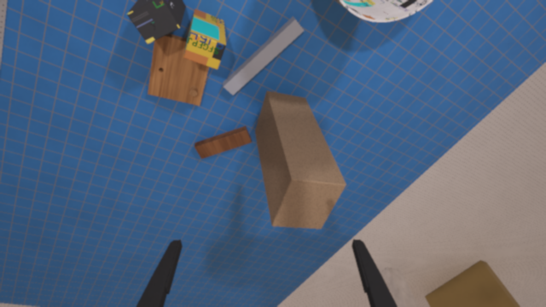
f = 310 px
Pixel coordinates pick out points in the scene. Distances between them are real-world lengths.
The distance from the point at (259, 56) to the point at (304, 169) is 15.4 centimetres.
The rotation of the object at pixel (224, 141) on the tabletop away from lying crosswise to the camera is 16°.
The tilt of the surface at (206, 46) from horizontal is 0°.
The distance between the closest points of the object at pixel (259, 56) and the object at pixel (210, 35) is 4.0 centimetres.
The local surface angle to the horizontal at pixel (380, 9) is 90°.
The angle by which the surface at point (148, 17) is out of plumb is 90°.
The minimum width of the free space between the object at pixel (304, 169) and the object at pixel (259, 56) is 3.1 centimetres.
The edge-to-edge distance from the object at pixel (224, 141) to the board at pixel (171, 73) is 5.6 centimetres.
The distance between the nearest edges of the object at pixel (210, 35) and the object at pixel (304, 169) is 8.8 centimetres.
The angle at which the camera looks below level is 50°.
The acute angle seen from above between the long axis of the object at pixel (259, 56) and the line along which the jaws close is 42°.
